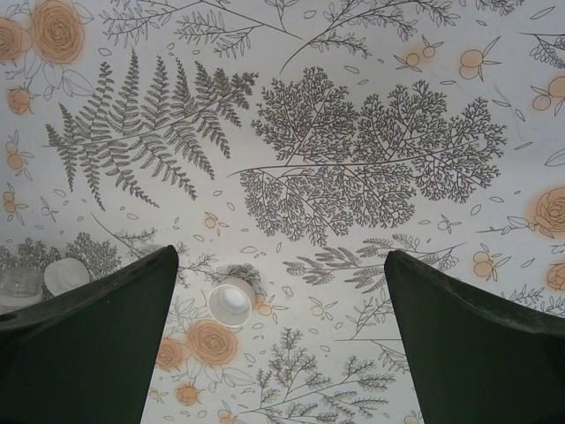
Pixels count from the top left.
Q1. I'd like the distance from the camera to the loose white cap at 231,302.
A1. 0.238 meters

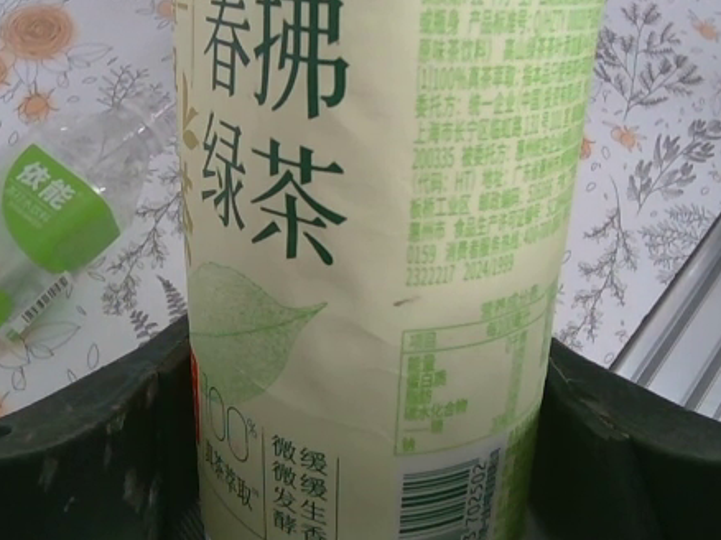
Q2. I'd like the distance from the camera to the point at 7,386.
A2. 0.308 meters

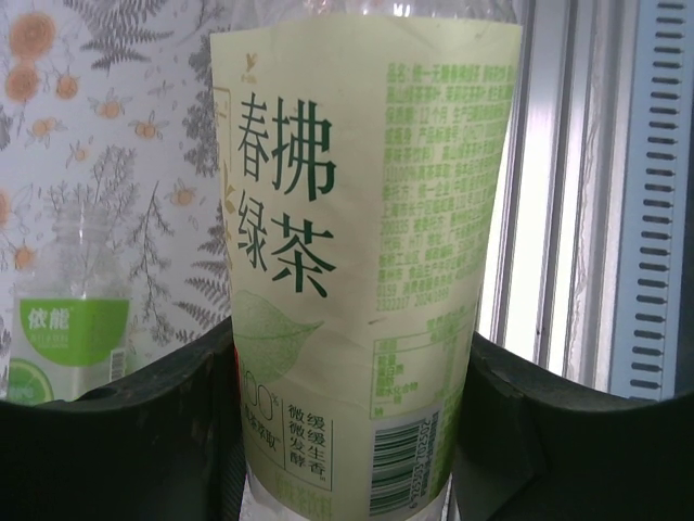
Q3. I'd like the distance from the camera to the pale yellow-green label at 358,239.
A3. 0.066 meters

